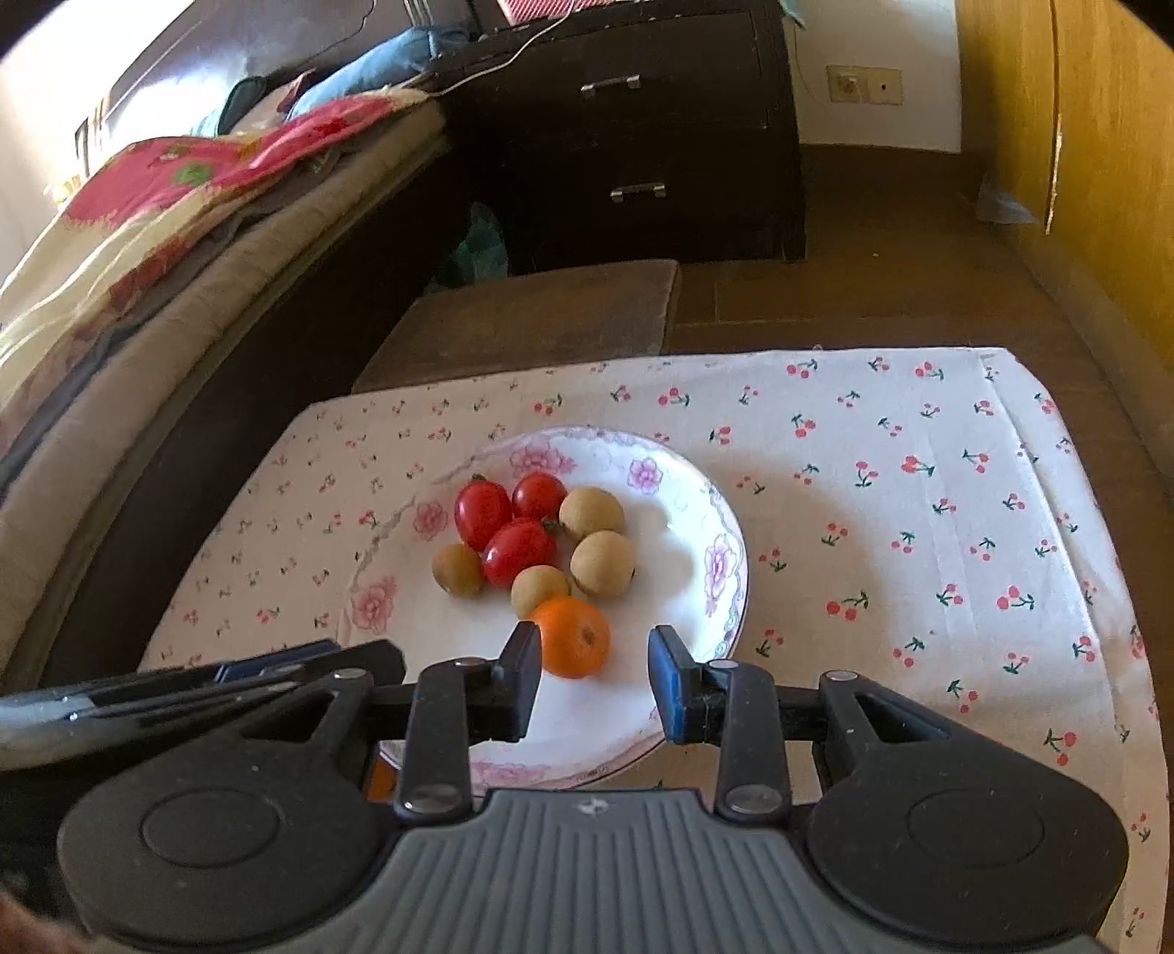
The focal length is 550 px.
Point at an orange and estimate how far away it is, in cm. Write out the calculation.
Pixel: (577, 634)
Edges: (562, 596), (584, 676)
Span in pixels = sqrt((584 - 562)**2 + (676 - 596)**2) = 83 px
Physical span ~ 3.3 cm
Distance from the camera = focal length * physical span / span in pixels = 550 * 3.3 / 83 = 21.9 cm
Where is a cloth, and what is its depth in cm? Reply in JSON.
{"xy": [910, 498], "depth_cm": 23.1}
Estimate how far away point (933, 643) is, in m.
0.186
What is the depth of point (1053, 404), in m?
0.232
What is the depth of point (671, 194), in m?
0.784
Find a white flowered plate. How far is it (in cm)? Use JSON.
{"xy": [593, 726], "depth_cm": 19.8}
